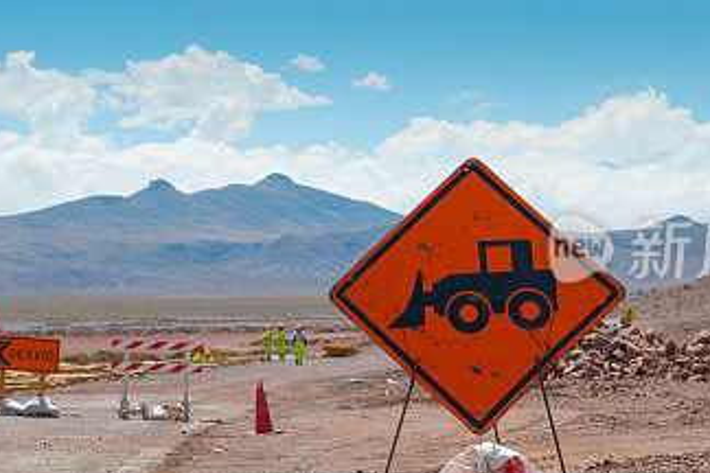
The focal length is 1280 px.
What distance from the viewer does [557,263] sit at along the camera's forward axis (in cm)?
694

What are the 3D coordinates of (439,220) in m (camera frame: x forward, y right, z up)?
(7.05, 0.44, 0.09)

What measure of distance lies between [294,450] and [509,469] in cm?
1044

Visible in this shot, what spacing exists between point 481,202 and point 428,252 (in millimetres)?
395

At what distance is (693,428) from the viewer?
733 inches

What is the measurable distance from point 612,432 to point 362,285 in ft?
40.6

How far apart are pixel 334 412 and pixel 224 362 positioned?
819 inches

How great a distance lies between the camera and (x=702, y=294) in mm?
78846

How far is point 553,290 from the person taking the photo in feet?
23.0

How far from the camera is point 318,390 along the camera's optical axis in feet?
96.6

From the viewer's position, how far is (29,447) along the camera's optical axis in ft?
53.6

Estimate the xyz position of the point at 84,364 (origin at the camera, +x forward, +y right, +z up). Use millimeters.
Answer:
(38435, -8249, -3937)

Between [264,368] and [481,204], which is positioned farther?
[264,368]

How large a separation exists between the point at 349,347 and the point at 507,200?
4539 cm

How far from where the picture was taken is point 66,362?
37.5m

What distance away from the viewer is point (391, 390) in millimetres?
27897

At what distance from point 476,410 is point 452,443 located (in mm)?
10394

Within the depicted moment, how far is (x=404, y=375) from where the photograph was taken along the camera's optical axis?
31.5 m

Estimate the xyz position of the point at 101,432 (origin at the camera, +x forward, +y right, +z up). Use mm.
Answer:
(18805, -3769, -2942)
